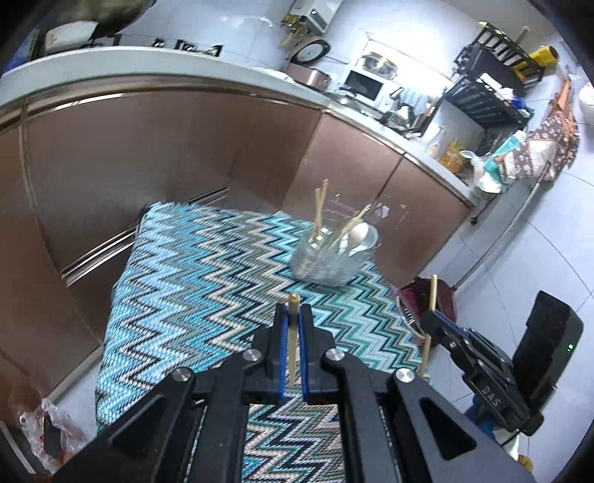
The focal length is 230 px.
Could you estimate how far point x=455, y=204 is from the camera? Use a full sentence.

Seen from the camera, point x=455, y=204 lies at a depth of 35.8 inches.

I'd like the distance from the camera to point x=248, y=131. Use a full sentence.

The range from the camera to point x=248, y=131 is 23.7 inches.

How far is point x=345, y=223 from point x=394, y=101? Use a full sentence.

As the crow flies, point x=345, y=223 to point x=394, y=101 is 51.2 inches.

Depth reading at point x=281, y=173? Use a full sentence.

As far as I can tell, point x=281, y=173 is 40.8 inches from the camera.

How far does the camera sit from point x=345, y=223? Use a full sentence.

Point x=345, y=223 appears at a camera distance of 16.5 inches.

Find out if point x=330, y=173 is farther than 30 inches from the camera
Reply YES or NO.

YES.

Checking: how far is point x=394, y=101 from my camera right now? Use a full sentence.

The depth of point x=394, y=101 is 45.4 inches.

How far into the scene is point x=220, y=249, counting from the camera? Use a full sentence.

The distance from the camera to point x=220, y=249 is 17.1 inches.

